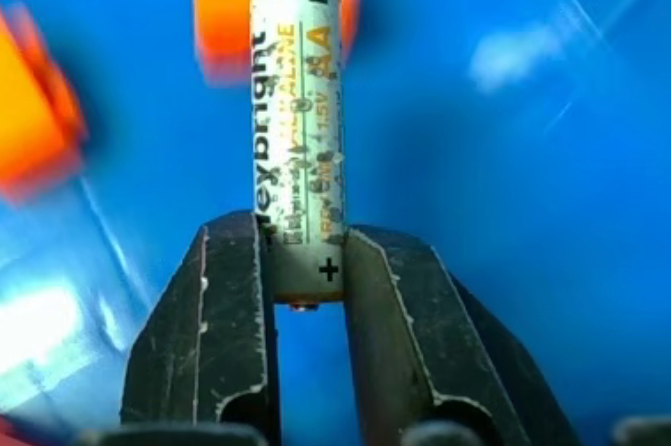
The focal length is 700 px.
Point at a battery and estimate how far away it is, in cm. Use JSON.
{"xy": [296, 124], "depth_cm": 10.9}
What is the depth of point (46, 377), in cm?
14.4
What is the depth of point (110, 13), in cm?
16.8
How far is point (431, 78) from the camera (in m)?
0.156
